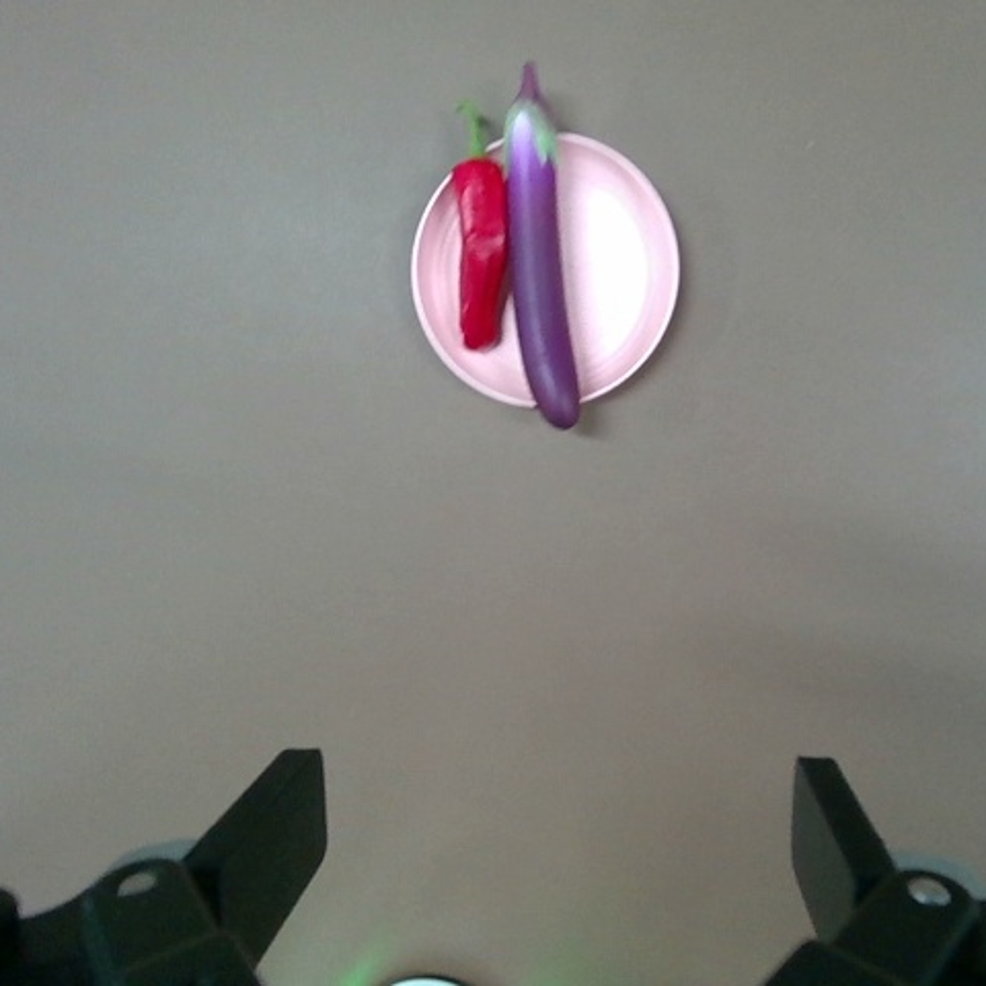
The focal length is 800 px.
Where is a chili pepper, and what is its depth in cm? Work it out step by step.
Position in the image: (477, 179)
Opposite edges: (474, 107), (488, 345)
Span in pixels = sqrt((488 - 474)^2 + (345 - 107)^2) = 238 px
Physical span ≈ 17.4 cm
Distance from the camera = focal length * physical span / span in pixels = 800 * 17.4 / 238 = 58.5 cm
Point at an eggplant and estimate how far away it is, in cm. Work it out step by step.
Position in the image: (528, 132)
Opposite edges: (521, 81), (553, 423)
Span in pixels = sqrt((553 - 521)^2 + (423 - 81)^2) = 343 px
Physical span ≈ 24.3 cm
Distance from the camera = focal length * physical span / span in pixels = 800 * 24.3 / 343 = 56.7 cm
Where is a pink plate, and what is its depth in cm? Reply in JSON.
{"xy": [615, 224], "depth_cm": 59.8}
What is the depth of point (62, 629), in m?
0.666
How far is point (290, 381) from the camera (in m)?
0.630
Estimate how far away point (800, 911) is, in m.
0.659
